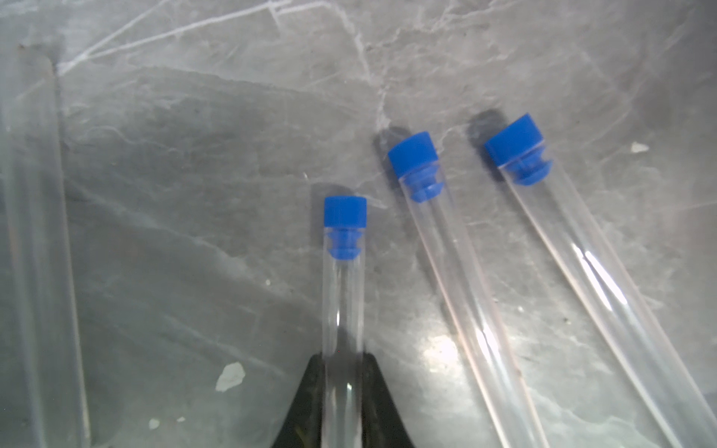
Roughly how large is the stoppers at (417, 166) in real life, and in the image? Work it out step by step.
True size ~ 2.1 cm
Edge pixels: (405, 139), (431, 198)
Size in the image = sqrt((431 - 405)**2 + (198 - 139)**2) = 64 px
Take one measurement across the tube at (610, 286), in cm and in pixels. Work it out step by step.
True size ~ 1.9 cm
Edge pixels: (583, 304), (629, 275)
Size in the image = sqrt((629 - 583)**2 + (304 - 275)**2) = 54 px
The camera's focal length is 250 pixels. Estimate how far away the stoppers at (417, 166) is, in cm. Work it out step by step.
Depth = focal length * true size / size in the image = 250 * 2.1 / 64 = 8.2 cm
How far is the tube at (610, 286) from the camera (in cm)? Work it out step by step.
Depth = focal length * true size / size in the image = 250 * 1.9 / 54 = 8.8 cm
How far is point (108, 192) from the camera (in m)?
0.099
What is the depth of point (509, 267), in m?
0.092
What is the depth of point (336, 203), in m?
0.087
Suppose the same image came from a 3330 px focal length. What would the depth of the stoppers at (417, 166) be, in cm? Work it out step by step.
Depth = focal length * true size / size in the image = 3330 * 2.1 / 64 = 109.3 cm
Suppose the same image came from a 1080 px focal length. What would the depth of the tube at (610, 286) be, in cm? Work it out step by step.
Depth = focal length * true size / size in the image = 1080 * 1.9 / 54 = 38.0 cm
